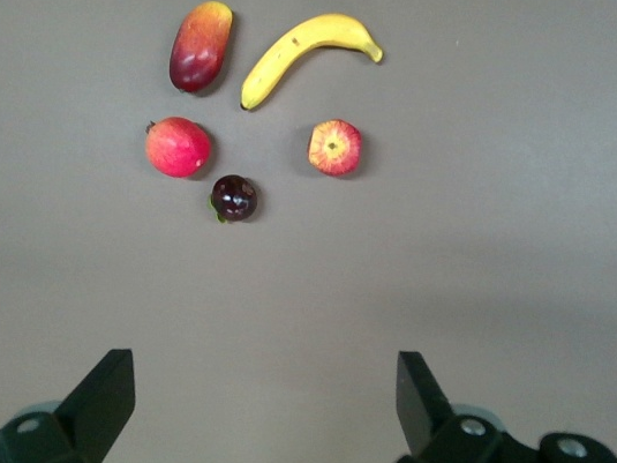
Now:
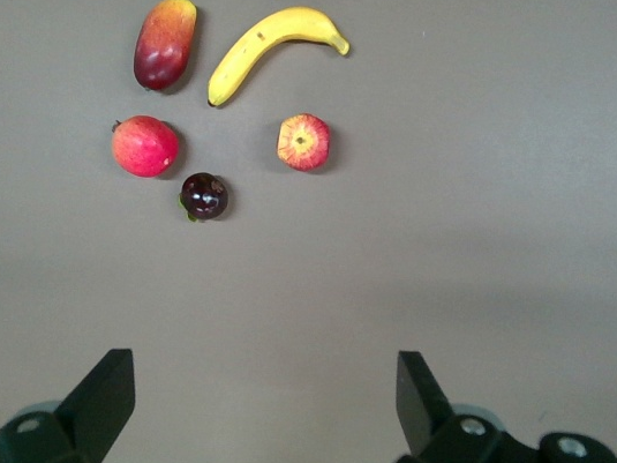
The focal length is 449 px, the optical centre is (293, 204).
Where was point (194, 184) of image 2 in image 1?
[225, 185]
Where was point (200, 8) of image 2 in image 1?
[236, 13]
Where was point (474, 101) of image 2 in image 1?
[506, 111]
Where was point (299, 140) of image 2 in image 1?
[331, 145]
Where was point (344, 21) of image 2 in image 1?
[378, 28]
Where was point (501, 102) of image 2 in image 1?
[533, 112]
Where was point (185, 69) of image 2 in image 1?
[219, 73]
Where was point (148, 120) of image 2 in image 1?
[181, 122]
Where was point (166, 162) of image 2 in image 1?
[198, 163]
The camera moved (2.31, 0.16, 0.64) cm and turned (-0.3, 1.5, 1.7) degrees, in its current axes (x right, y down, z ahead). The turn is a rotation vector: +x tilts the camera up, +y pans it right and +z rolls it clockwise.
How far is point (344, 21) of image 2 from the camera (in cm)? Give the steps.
Same point in image 1: (378, 28)
Lens distortion: small
Without the rotation = (378, 28) rotated by (0.3, -1.5, -1.7) degrees = (361, 24)
Shift in x = 361 − 344 = 17 px
Pixels from centre = 361 − 293 = 68 px
Depth = (focal length × move right − pixels from centre × move ahead) / shift = (449 × 2.31 − 68 × 0.64) / 17 = (1037.19 − 43.52) / 17 = 993.67 / 17 = 58.5 cm
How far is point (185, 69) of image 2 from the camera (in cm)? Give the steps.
Same point in image 1: (219, 73)
Lens distortion: small
Without the rotation = (219, 73) rotated by (0.3, -1.5, -1.7) degrees = (203, 72)
Shift in x = 203 − 185 = 18 px
Pixels from centre = 203 − 293 = -90 px
Depth = (focal length × move right − pixels from centre × move ahead) / shift = (449 × 2.31 − (-90) × 0.64) / 18 = (1037.19 − (-57.6)) / 18 = 1094.79 / 18 = 60.8 cm
